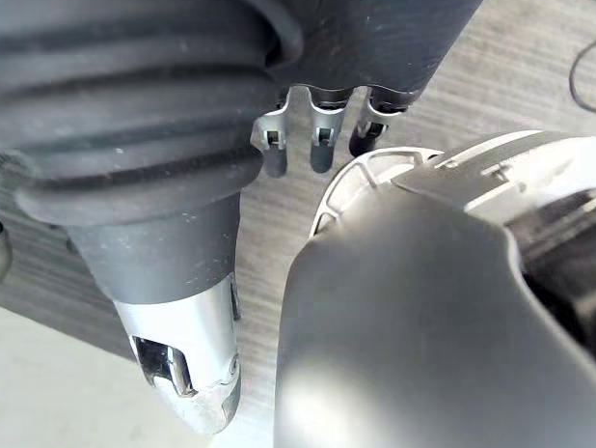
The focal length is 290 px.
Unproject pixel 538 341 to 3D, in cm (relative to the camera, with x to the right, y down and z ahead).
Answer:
(5.4, 2.6, 6.6)

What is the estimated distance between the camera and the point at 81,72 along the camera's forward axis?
0.118 ft

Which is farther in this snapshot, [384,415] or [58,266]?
[58,266]

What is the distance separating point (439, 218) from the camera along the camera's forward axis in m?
0.08

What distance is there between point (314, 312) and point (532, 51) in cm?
74.2

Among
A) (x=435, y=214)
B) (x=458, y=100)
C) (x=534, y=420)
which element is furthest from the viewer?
(x=458, y=100)

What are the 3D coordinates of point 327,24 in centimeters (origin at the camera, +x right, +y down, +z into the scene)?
(0.6, -4.0, 6.1)

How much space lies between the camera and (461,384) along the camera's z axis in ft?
0.24

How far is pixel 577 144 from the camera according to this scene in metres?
0.11

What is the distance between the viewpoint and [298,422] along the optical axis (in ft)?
0.22

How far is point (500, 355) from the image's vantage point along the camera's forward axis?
72 millimetres

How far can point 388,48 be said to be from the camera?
70 millimetres

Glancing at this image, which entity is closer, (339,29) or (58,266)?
(339,29)

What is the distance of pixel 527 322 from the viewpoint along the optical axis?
0.06 meters

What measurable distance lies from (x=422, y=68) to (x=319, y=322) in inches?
2.94

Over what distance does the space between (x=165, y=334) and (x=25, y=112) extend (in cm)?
5.0

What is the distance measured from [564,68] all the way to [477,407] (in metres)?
0.76

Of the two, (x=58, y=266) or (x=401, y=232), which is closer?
(x=401, y=232)

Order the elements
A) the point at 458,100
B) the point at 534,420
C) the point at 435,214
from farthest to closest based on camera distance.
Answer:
the point at 458,100
the point at 435,214
the point at 534,420

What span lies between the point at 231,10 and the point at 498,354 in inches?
3.58

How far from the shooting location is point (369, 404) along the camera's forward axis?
71 millimetres

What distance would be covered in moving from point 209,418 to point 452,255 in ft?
0.32

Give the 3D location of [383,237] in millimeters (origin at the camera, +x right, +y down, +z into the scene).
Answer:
(25, 4, 88)
